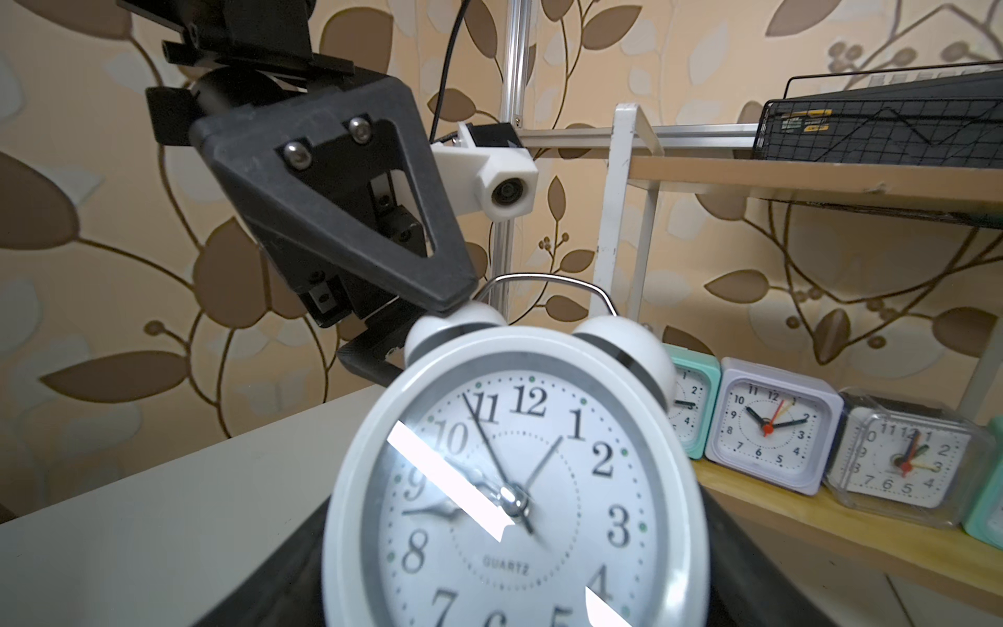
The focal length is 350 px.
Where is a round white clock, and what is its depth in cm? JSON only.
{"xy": [517, 508], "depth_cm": 7.1}
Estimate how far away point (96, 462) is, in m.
0.398
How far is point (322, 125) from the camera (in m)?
0.106
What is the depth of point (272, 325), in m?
0.505
